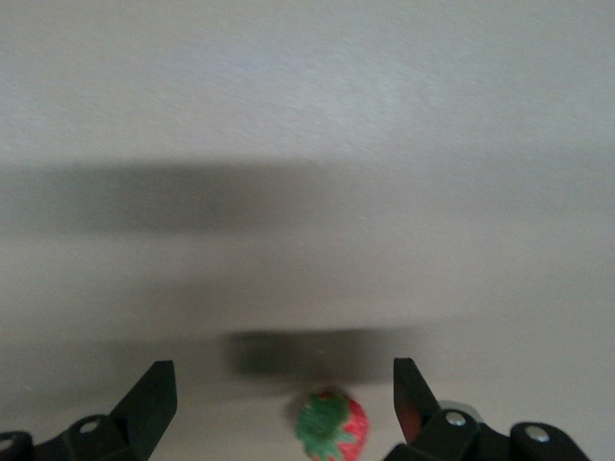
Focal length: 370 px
How far off is the strawberry from the hand's fingertips (centimetres)? Answer: About 3.1 cm straight-line.
